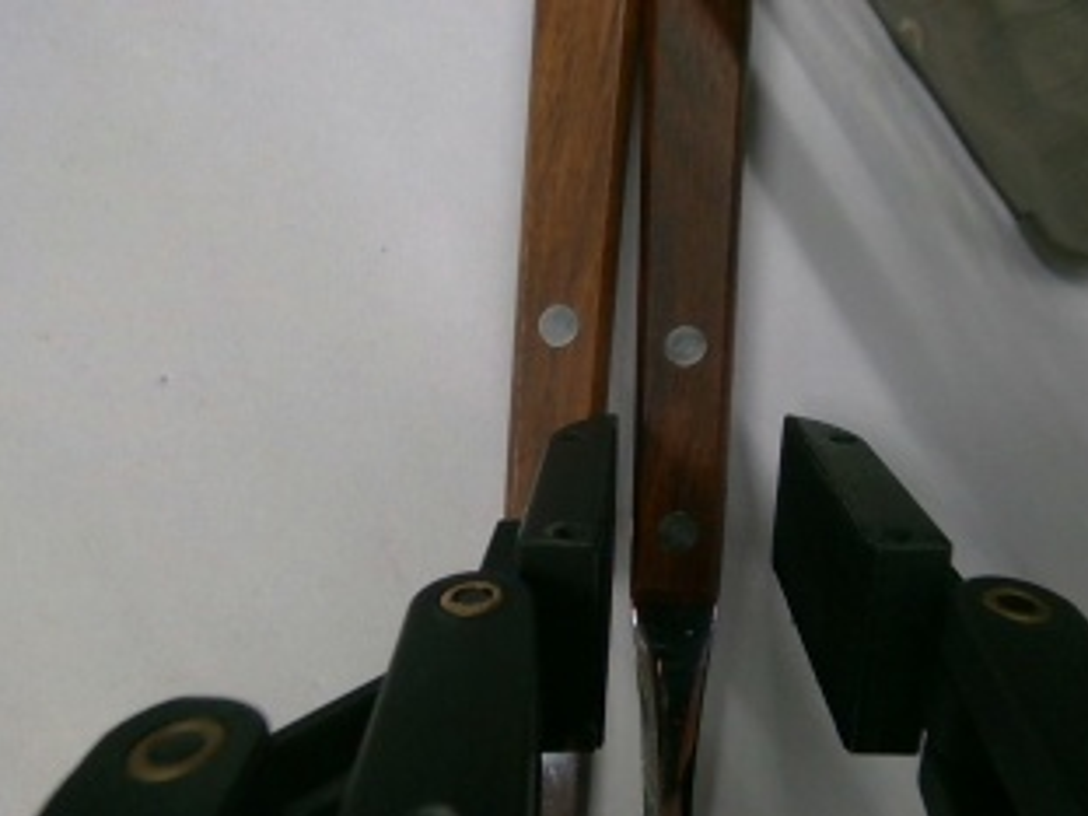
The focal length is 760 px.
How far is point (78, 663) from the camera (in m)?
0.12
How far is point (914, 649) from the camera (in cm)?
7.1
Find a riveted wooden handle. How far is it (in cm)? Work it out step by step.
Location: (564, 187)
Edge pixels: (523, 255), (614, 261)
Size in pixels = sqrt((614 - 523)^2 + (261 - 255)^2) = 91 px
Physical size ≈ 1.4 cm
Distance = focal length * physical size / size in pixels = 760 * 1.4 / 91 = 11.7 cm
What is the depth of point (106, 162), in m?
0.13
